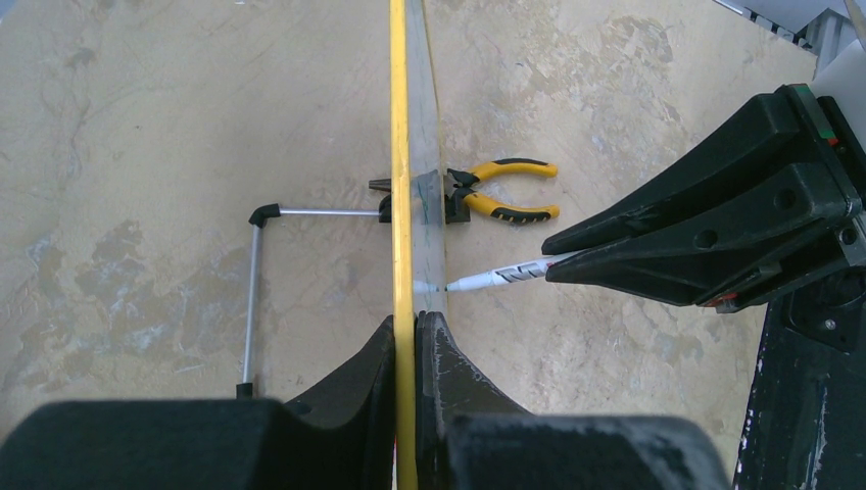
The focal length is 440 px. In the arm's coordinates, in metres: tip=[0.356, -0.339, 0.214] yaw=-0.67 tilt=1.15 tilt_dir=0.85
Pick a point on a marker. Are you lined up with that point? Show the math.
Marker: at (524, 271)
Where the gripper would land if lowered straight down: (416, 320)
Offset right in the picture ~ 0.066 m
Offset up in the picture ~ 0.041 m
Picture right, in the arm's axes = (cos(yaw), sin(yaw)) = (cos(-0.67), sin(-0.67)) = (0.784, -0.621)
Picture up, in the arm's axes = (-sin(yaw), cos(yaw)) = (0.621, 0.784)
Move = offset right * picture right + offset up * picture up = 0.066 * (0.784, -0.621) + 0.041 * (0.621, 0.784) = (0.077, -0.009) m
Goal = tip + move = (0.356, -0.339) + (0.077, -0.009) = (0.433, -0.348) m
Length of the move = sqrt(0.077**2 + (-0.009)**2) = 0.078 m
Lined up (within 0.02 m)? 0.078 >= 0.02, so no
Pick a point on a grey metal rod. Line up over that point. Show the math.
Grey metal rod: at (256, 230)
Where the gripper would land if lowered straight down: (416, 320)
Offset right in the picture ~ -0.112 m
Offset up in the picture ~ 0.095 m
Picture right, in the arm's axes = (cos(yaw), sin(yaw)) = (cos(-0.67), sin(-0.67)) = (0.784, -0.621)
Picture up, in the arm's axes = (-sin(yaw), cos(yaw)) = (0.621, 0.784)
Move = offset right * picture right + offset up * picture up = -0.112 * (0.784, -0.621) + 0.095 * (0.621, 0.784) = (-0.029, 0.144) m
Goal = tip + move = (0.356, -0.339) + (-0.029, 0.144) = (0.327, -0.195) m
Length of the move = sqrt((-0.029)**2 + 0.144**2) = 0.147 m
Lined up before moving (within 0.02 m)? 0.147 >= 0.02, so no
